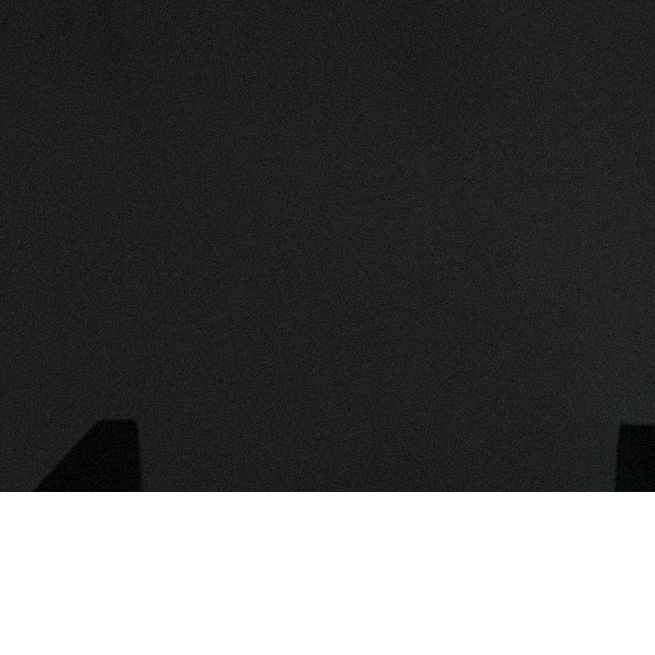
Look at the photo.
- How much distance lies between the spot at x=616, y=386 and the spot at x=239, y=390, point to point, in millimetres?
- 133 millimetres
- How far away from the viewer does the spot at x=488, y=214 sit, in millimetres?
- 271 millimetres
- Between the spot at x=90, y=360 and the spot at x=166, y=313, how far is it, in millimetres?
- 33 millimetres
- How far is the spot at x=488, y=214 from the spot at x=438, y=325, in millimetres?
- 43 millimetres
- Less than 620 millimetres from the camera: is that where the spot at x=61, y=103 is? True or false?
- True
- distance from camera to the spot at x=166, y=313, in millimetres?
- 296 millimetres
